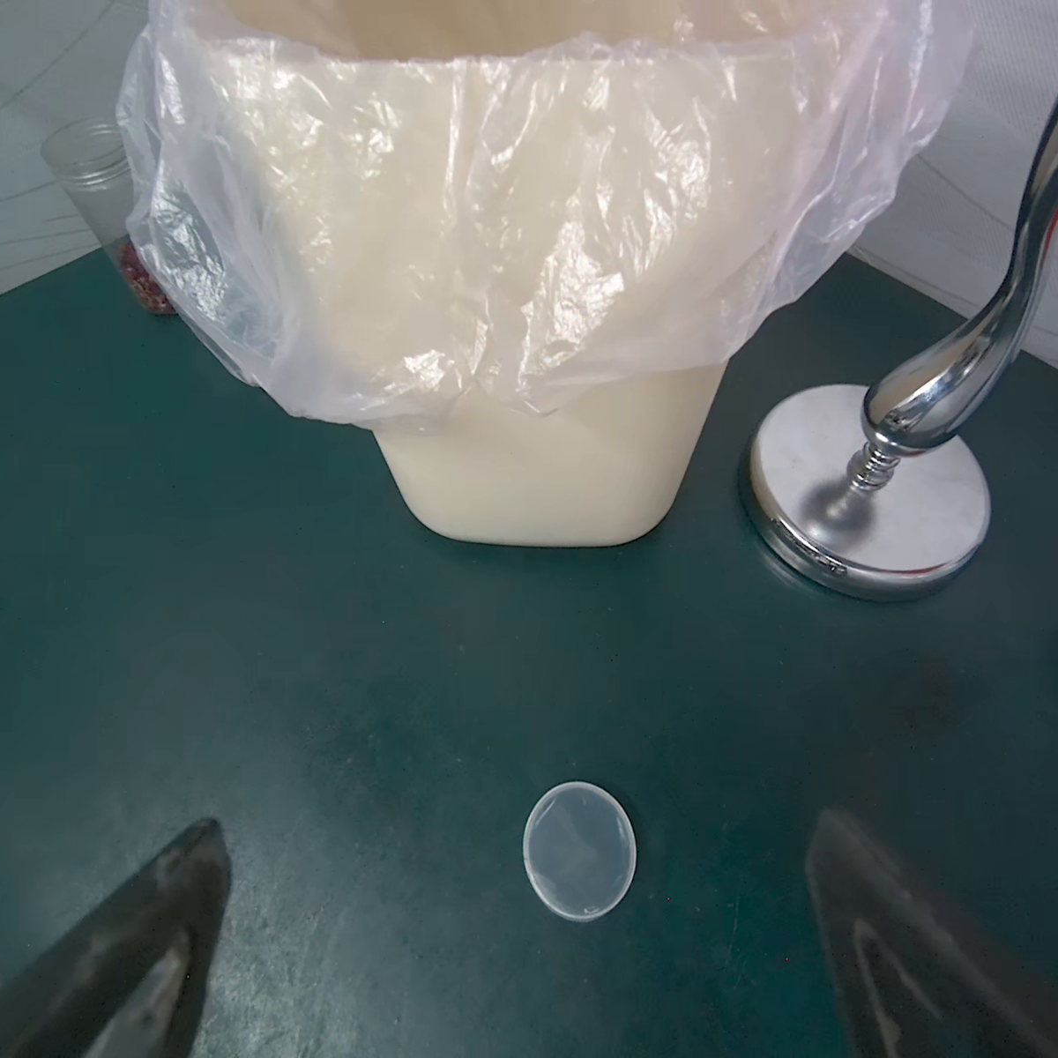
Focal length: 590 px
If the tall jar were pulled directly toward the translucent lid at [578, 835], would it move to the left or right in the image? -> Right.
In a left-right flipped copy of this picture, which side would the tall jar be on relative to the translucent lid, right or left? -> Right.
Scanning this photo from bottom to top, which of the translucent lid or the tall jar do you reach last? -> The tall jar.
